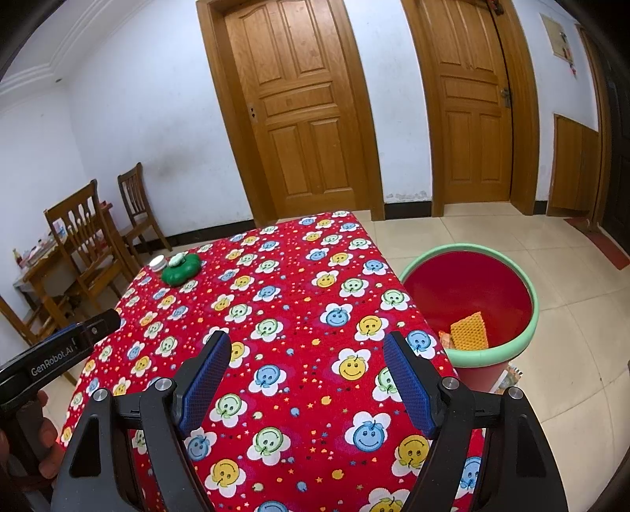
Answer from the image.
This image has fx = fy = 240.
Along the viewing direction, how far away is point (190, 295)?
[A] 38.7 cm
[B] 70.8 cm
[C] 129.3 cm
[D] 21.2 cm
A
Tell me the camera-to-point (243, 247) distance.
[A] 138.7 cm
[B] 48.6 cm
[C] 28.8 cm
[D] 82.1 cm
B
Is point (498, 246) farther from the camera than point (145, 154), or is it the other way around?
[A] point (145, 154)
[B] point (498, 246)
A
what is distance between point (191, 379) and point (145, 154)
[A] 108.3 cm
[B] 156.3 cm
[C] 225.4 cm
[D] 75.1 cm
C
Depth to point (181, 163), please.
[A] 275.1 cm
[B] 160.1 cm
B
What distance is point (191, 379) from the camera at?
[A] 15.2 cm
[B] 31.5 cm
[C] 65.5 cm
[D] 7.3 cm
D
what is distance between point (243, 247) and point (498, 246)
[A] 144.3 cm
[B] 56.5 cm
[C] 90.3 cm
A
